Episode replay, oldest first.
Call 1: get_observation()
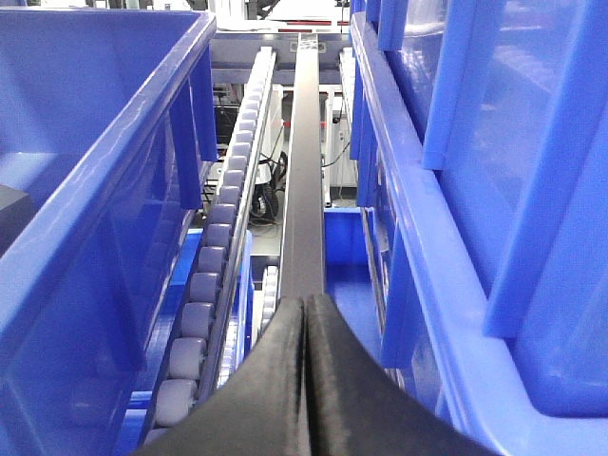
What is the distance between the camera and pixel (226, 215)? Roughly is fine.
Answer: 498 mm
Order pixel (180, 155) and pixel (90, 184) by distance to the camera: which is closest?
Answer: pixel (90, 184)
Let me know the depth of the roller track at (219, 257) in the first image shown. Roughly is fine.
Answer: 439 mm
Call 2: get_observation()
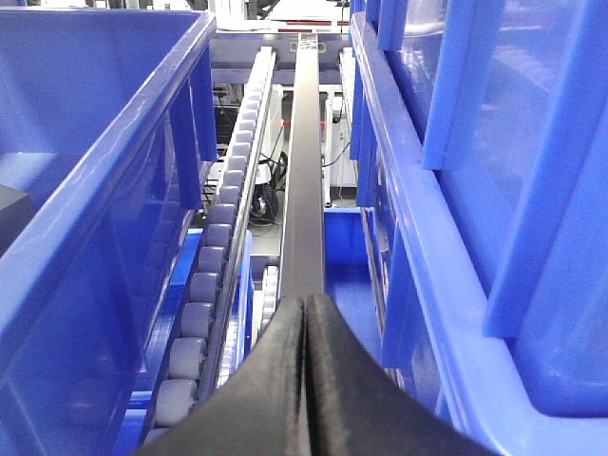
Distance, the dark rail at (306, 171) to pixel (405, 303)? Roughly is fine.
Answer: 277 mm
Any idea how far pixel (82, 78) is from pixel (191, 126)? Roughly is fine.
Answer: 188 mm
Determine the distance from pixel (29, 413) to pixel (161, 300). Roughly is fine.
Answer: 201 mm
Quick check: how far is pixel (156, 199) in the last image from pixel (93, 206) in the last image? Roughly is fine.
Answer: 146 mm
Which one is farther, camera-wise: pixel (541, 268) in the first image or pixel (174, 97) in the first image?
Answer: pixel (174, 97) in the first image
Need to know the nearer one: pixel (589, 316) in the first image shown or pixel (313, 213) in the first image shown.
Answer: pixel (589, 316) in the first image shown
